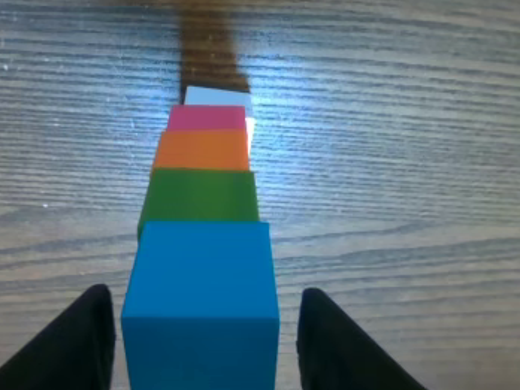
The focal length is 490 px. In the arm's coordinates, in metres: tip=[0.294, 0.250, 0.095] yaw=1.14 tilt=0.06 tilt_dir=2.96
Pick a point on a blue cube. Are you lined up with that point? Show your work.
Blue cube: at (197, 333)
Going straight down, the gripper lands at: (208, 310)
Gap right in the picture: about -0.001 m
Gap up in the picture: about 0.010 m (measured in the arm's xy plane; from this camera angle, the point appears below the landing spot)
Picture right, in the arm's axes = (cos(yaw), sin(yaw)) = (cos(1.14), sin(1.14)) = (0.418, 0.909)
Picture up, in the arm's axes = (-sin(yaw), cos(yaw)) = (-0.909, 0.418)
Move = gap right * picture right + gap up * picture up = -0.001 * (0.418, 0.909) + 0.010 * (-0.909, 0.418) = (-0.010, 0.003) m
New position = tip + move = (0.294, 0.250) + (-0.010, 0.003) = (0.284, 0.253) m
Length of the move = sqrt((-0.010)^2 + 0.003^2) = 0.010 m
Lined up (within 0.02 m)? 0.010 < 0.02, so yes
